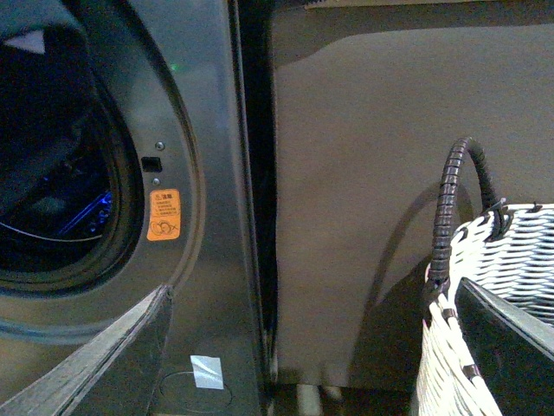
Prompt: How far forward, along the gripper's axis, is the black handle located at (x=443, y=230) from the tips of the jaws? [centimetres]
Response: 10.2 cm along the approach axis.

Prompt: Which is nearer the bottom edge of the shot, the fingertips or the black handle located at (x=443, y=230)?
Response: The fingertips are closer to the bottom edge than the black handle located at (x=443, y=230).

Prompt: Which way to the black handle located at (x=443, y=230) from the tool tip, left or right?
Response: The black handle located at (x=443, y=230)? right.

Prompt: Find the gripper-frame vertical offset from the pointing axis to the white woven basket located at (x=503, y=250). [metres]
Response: Go 0.130 m down.

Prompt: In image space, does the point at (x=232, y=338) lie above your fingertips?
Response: No.

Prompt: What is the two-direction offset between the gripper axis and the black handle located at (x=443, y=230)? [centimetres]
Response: It's 9.4 cm to the right and 4.5 cm down.

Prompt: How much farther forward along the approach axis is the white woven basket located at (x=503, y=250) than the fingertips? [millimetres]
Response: It's 195 mm.

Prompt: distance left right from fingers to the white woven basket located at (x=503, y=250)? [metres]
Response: 0.212 m to the right, more or less.

